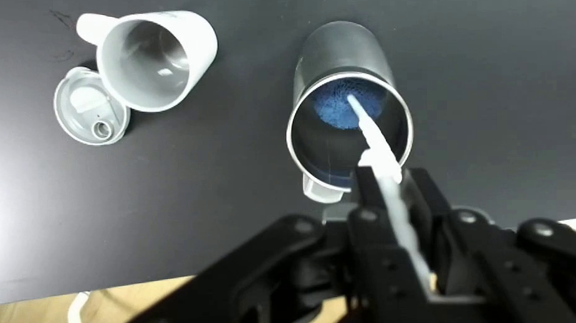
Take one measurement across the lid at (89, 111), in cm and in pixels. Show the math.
Actual span ≈ 9.1 cm
Edges: (61, 80), (116, 141)
Apparent span = √((116 - 61)² + (141 - 80)²) = 82 px
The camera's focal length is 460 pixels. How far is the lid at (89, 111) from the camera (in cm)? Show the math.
Distance = focal length × actual span / apparent span = 460 × 9.1 / 82 = 51.0 cm
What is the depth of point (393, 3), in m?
0.491
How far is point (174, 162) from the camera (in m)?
0.573
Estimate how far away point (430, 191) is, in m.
0.148
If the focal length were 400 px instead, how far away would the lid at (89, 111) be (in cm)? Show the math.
Distance = focal length × actual span / apparent span = 400 × 9.1 / 82 = 44.4 cm
